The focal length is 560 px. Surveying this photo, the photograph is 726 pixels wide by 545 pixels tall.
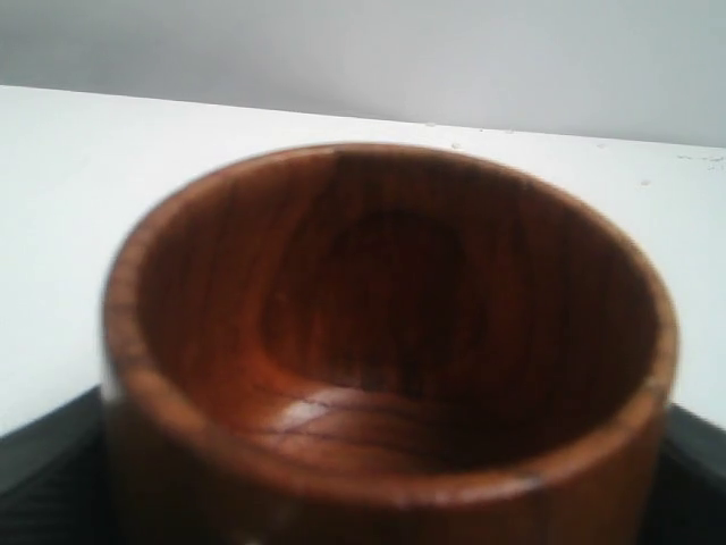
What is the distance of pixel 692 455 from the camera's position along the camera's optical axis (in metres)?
0.074

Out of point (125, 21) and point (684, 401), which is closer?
point (684, 401)

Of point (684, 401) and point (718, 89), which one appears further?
point (718, 89)

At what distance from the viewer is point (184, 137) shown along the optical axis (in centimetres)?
27.3

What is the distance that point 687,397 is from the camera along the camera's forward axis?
0.164 metres

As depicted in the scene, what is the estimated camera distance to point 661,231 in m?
0.239

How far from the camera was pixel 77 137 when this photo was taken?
264mm

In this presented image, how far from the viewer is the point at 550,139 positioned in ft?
1.018

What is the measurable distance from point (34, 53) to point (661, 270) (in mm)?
376

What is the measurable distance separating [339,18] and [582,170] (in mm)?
160

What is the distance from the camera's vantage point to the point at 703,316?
7.70 inches

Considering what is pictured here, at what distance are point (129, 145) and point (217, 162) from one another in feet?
0.142

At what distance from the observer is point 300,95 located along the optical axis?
0.352m

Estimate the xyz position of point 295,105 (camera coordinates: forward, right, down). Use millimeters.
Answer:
(355, -42, -92)

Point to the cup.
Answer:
(387, 328)

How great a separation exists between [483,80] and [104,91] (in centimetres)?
24.2

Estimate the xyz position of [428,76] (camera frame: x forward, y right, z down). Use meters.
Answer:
(0.334, 0.039, -0.103)
